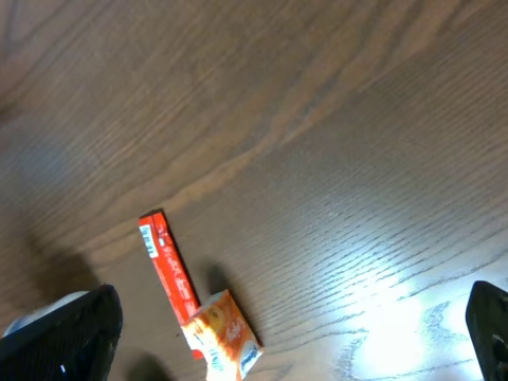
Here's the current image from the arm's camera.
### What lateral offset separates the red packet from the gripper's fingertips? Use a full sentence.
The left/right gap between the gripper fingers and the red packet measures 12.5 cm to the left.

### What's the approach distance from the fingertips to the red packet? Use a full sentence.
The axial distance from the jaws to the red packet is 21.0 cm.

